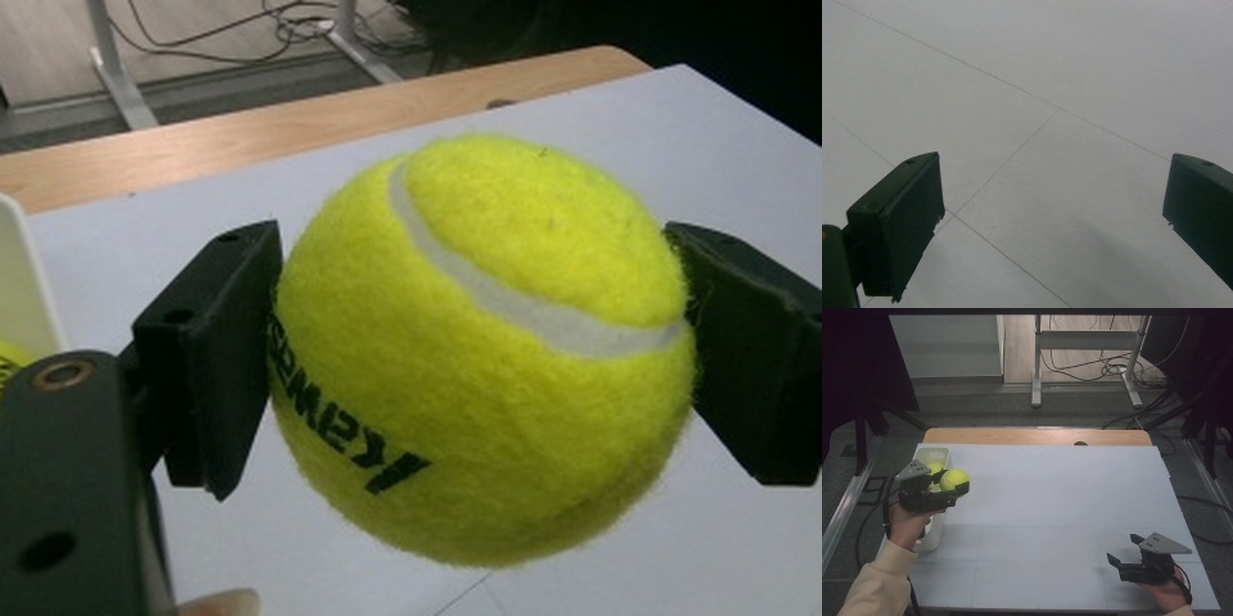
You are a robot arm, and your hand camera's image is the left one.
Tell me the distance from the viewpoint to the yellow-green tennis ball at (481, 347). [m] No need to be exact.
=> roughly 0.07 meters
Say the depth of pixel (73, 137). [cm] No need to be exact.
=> roughly 147 centimeters
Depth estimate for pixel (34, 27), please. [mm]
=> roughly 1824 millimeters
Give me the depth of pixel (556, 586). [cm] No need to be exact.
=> roughly 23 centimeters
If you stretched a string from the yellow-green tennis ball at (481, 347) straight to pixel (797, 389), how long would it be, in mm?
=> roughly 46 millimeters
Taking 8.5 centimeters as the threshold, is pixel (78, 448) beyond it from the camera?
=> no
